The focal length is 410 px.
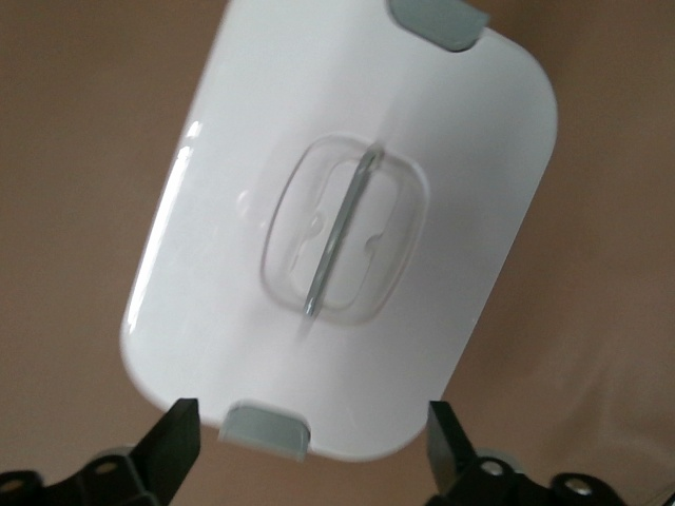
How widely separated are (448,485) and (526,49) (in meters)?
0.43

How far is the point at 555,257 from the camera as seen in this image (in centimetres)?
46.4

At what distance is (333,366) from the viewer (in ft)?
0.99

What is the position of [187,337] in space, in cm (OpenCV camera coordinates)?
(-10.6, 5.5, 28.1)

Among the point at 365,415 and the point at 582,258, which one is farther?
the point at 582,258

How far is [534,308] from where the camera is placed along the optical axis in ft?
1.56

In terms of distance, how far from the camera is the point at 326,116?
0.26 meters

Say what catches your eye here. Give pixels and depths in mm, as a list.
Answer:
- handle (340,231): 282 mm
- lid (442,128): 275 mm

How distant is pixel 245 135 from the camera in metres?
0.26

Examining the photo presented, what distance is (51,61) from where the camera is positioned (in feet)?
1.13

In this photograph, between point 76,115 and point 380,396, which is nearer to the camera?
point 380,396

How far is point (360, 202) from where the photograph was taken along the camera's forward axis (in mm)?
279

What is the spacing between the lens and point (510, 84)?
10.83 inches

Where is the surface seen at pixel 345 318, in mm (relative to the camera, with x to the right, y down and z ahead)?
(3, 44, 297)

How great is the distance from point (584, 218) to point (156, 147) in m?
0.46

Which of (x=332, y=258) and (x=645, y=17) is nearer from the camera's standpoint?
(x=332, y=258)

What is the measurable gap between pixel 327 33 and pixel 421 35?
6.1 cm
